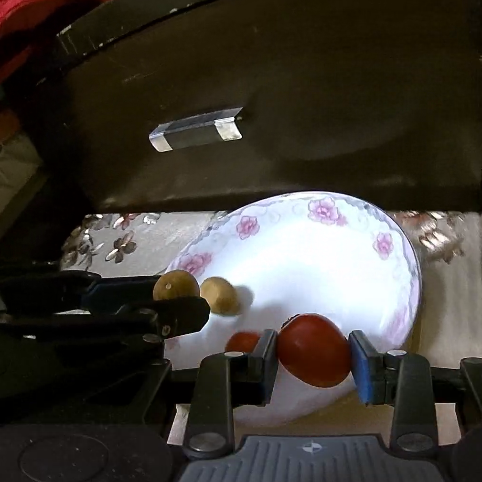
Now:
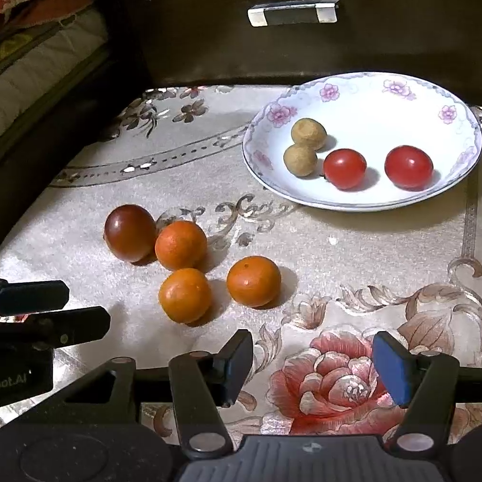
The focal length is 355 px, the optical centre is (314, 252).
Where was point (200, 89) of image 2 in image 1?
[130, 218]
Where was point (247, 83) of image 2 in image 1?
[175, 209]
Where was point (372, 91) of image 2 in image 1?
[297, 218]
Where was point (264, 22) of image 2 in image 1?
[169, 147]
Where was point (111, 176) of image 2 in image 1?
hidden
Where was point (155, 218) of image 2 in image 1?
hidden
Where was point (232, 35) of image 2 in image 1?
[151, 158]
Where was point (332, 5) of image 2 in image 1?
[232, 120]
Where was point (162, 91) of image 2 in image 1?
[99, 217]
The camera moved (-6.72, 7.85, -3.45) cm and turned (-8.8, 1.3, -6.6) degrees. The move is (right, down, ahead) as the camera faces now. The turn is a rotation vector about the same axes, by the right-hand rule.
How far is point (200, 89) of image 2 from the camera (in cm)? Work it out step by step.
Match in image 1: (130, 218)
Lens distortion: too large to triangulate
Depth ≈ 37.6 cm
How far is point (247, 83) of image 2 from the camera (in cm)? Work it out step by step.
Match in image 1: (175, 209)
Lens distortion: too large to triangulate
Depth ≈ 37.5 cm
